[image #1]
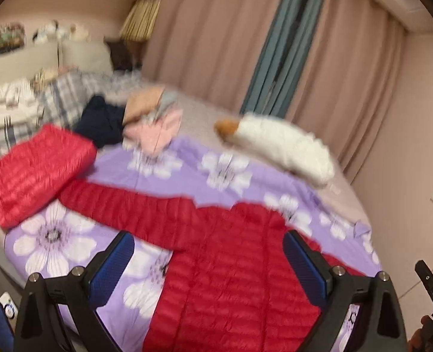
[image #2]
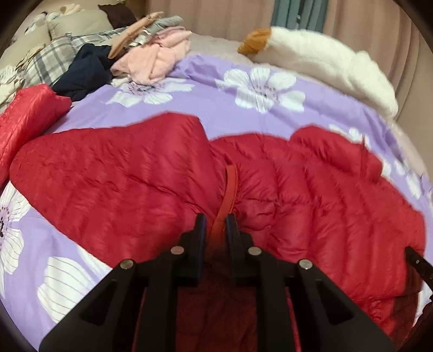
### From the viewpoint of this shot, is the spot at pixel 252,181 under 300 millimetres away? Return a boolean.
True

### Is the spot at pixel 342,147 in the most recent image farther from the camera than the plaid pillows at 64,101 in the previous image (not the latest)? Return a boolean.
False

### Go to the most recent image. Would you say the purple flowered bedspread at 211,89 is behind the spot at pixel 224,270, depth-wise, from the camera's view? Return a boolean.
True

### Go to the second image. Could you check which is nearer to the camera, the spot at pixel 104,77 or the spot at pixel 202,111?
The spot at pixel 202,111

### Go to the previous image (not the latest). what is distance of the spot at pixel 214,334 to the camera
About 241 millimetres

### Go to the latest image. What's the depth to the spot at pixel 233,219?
About 109 millimetres

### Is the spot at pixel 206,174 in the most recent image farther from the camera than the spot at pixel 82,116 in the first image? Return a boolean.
False

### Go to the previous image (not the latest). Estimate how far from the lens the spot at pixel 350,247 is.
About 577 millimetres

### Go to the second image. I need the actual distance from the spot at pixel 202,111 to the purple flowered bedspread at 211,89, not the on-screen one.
About 114 millimetres

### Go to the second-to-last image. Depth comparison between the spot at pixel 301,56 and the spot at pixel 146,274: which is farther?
The spot at pixel 301,56

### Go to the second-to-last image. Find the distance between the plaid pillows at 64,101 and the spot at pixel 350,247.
About 1387 millimetres

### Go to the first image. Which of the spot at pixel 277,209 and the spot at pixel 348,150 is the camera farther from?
The spot at pixel 348,150

